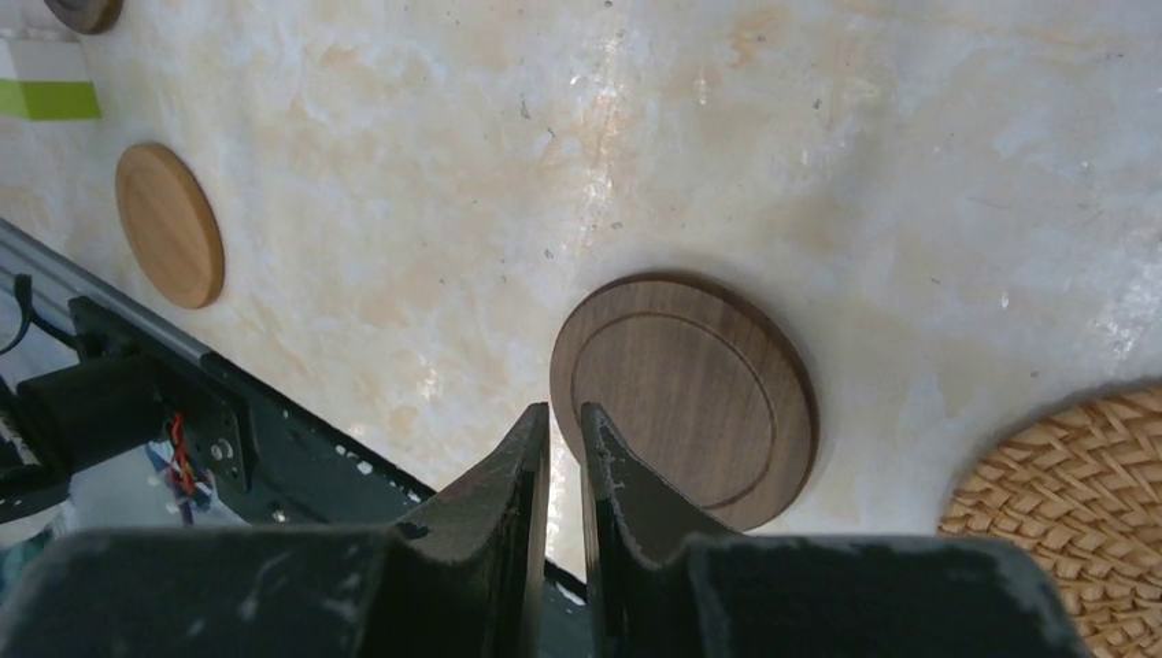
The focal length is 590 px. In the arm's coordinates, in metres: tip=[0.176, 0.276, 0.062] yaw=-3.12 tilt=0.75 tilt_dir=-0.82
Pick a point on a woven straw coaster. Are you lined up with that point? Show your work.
Woven straw coaster: at (1058, 494)
Where the gripper would land, going straight down: (646, 357)
Offset right in the picture ≈ 0.109 m
Offset up in the picture ≈ -0.013 m
Picture right, in the arm's axes = (cos(yaw), sin(yaw)) = (cos(-3.12), sin(-3.12)) = (-1.000, -0.022)
Picture up, in the arm's axes = (-sin(yaw), cos(yaw)) = (0.022, -1.000)
Move = offset right × picture right + offset up × picture up = 0.109 × (-1.000, -0.022) + (-0.013) × (0.022, -1.000) = (-0.109, 0.011) m
Target = tip + move = (0.176, 0.276) + (-0.109, 0.011) = (0.067, 0.287) m
Length of the move = √((-0.109)² + 0.011²) = 0.110 m
Lined up (within 0.02 m)? 0.110 ≥ 0.02, so no
